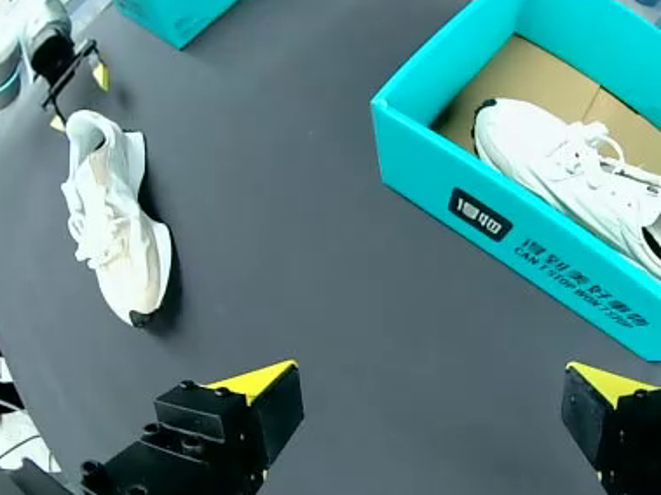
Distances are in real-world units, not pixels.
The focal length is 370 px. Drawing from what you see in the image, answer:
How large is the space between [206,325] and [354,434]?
0.638 feet

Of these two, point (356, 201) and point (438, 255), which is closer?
point (438, 255)

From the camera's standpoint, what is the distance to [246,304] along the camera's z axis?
0.384 meters

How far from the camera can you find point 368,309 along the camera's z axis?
356 millimetres

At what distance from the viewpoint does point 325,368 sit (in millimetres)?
351

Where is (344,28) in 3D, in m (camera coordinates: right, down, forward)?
(0.002, -0.308, 0.457)

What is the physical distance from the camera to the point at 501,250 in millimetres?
311

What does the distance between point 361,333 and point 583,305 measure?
0.218 m

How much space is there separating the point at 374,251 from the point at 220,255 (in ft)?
0.570

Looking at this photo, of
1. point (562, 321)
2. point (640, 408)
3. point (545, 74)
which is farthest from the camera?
point (545, 74)

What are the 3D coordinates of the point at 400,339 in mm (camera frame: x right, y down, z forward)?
(65, 89, 343)

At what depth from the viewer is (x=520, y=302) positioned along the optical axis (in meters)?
0.325

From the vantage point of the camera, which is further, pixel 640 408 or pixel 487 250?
pixel 487 250

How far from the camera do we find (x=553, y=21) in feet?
1.083

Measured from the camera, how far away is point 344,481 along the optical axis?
32.0cm

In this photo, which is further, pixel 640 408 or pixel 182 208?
pixel 182 208

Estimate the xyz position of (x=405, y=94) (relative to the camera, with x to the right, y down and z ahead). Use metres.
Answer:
(0.056, -0.125, 0.277)

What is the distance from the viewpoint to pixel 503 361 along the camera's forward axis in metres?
0.315

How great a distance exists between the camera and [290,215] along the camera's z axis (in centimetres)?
39.8

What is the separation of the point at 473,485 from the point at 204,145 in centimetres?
49.8

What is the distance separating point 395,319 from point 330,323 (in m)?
0.064

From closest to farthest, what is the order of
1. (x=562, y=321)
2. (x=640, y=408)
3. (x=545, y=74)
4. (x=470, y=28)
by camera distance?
(x=640, y=408)
(x=470, y=28)
(x=562, y=321)
(x=545, y=74)

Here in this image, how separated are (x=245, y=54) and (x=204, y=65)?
69 millimetres
